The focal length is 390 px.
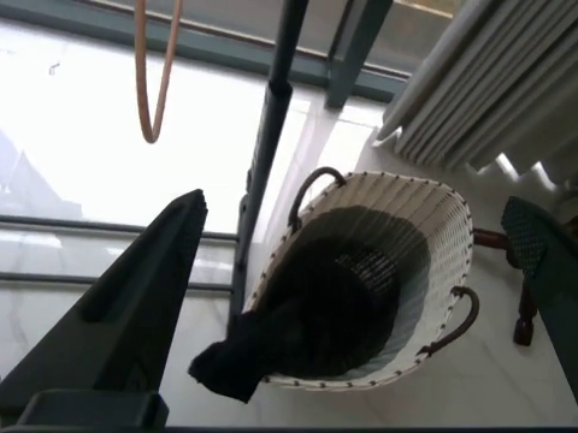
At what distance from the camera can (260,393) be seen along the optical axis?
1.005 m

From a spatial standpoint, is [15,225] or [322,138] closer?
[15,225]

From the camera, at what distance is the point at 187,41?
1.240 meters

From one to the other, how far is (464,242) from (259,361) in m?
0.474

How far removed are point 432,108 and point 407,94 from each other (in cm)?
8.5

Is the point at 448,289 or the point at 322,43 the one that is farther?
the point at 322,43

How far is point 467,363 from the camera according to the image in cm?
112.4

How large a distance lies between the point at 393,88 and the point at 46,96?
3.515ft

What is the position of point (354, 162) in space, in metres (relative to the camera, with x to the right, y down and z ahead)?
(0.221, -0.179, 1.276)

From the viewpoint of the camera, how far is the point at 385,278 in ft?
3.391

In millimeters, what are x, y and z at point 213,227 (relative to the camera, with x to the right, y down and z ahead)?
(-208, 31, 1123)

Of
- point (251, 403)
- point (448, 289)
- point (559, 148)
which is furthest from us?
point (559, 148)

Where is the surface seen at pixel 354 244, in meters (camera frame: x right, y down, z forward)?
(0.178, 0.074, 1.029)

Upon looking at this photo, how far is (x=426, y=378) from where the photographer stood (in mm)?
1092

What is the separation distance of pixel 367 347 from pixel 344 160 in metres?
0.593

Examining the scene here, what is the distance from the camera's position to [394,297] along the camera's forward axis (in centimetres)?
99.9

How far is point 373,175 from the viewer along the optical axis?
76.8cm

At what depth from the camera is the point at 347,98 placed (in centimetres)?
126.5

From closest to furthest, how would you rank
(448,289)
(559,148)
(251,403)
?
(448,289), (251,403), (559,148)

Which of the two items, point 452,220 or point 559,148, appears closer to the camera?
point 452,220

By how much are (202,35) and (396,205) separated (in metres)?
0.850

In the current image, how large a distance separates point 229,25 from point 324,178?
0.572 meters

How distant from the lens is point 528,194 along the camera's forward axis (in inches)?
52.84
